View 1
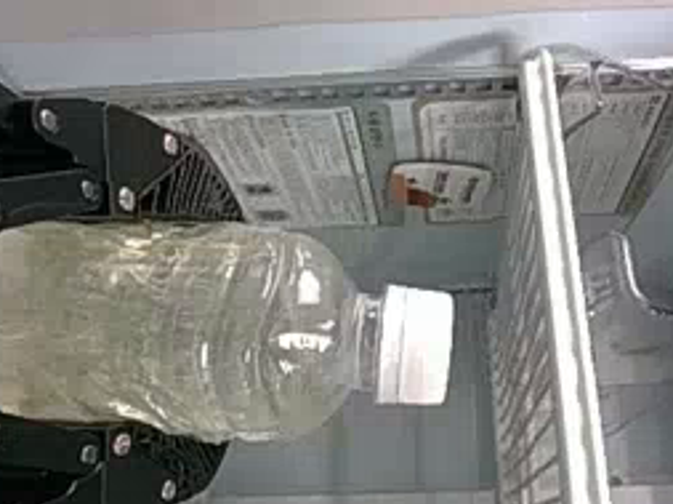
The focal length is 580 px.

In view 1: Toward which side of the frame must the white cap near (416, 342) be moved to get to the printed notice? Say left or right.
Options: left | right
left
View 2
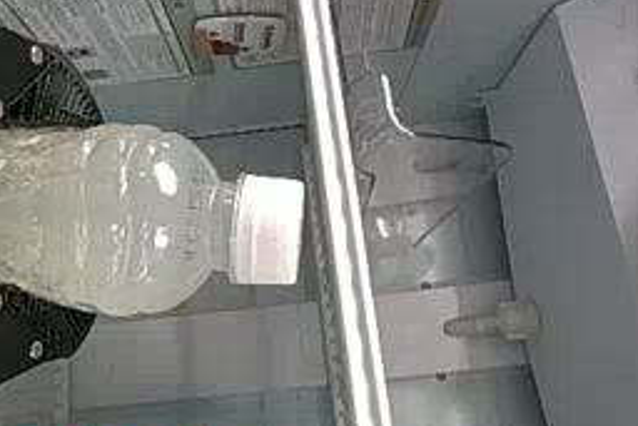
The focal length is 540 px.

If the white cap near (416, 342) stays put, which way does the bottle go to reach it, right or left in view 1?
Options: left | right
right
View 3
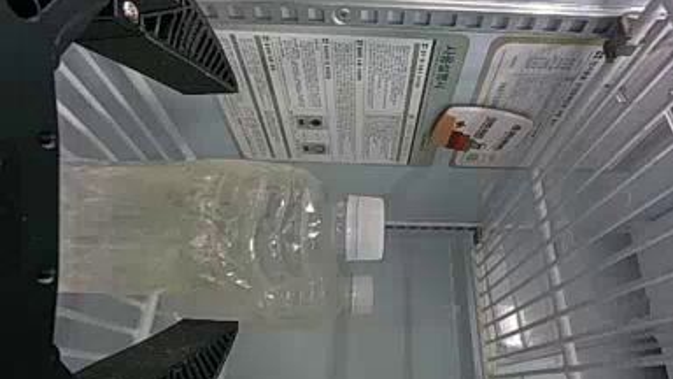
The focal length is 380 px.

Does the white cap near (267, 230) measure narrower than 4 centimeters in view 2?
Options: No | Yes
Yes
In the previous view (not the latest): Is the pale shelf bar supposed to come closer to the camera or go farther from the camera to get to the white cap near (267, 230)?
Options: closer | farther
closer
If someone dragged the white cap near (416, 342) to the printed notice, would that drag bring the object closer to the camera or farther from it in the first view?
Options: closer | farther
farther
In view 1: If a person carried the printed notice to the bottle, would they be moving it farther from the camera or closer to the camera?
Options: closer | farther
closer
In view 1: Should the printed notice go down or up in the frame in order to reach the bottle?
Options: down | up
down
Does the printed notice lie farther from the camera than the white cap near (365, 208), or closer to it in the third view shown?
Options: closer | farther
farther
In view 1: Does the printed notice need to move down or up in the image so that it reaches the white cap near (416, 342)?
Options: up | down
down
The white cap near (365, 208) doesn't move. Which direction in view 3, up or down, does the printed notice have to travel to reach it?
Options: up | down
down
